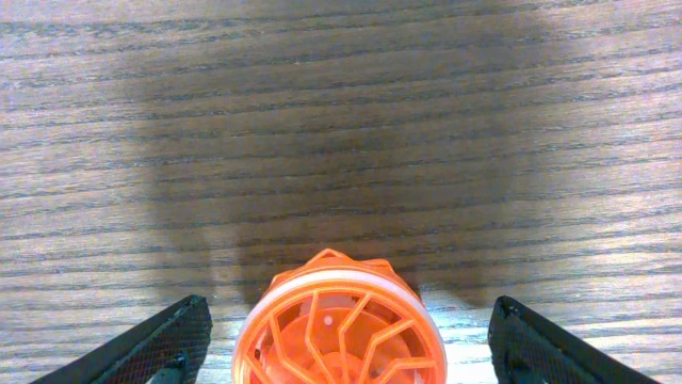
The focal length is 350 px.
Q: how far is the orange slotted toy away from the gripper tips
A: 1.7 centimeters
